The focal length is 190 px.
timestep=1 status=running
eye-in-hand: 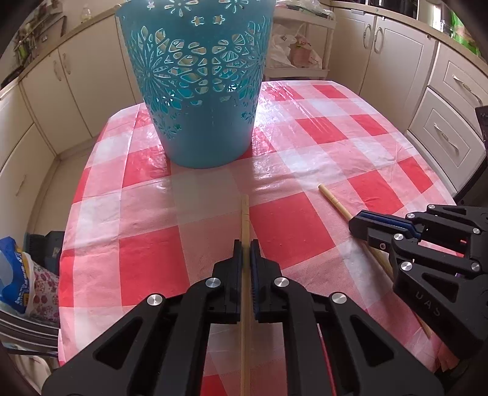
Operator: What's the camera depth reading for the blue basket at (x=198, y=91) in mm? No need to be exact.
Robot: Roughly 109 mm.
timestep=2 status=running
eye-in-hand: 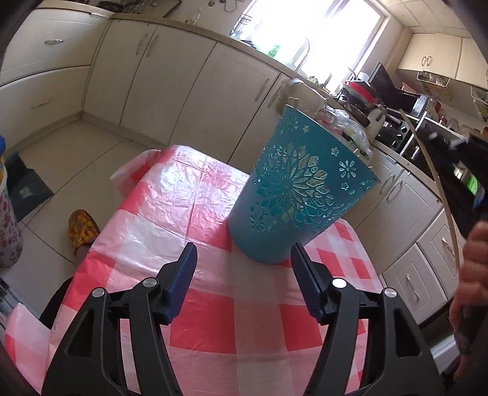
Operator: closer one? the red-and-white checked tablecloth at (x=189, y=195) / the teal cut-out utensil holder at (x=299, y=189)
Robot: It's the teal cut-out utensil holder.
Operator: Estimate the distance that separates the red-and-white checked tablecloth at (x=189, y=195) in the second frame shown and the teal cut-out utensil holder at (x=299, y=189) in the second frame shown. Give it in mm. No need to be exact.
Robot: ~144 mm
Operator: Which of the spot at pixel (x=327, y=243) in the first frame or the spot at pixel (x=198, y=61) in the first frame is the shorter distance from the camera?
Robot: The spot at pixel (x=198, y=61) in the first frame is the nearer one.
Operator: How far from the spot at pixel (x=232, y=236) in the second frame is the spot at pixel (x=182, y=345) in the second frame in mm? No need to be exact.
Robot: Around 141 mm, point to point.
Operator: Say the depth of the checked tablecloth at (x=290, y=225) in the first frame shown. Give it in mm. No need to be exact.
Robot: It's roughly 142 mm from the lens.
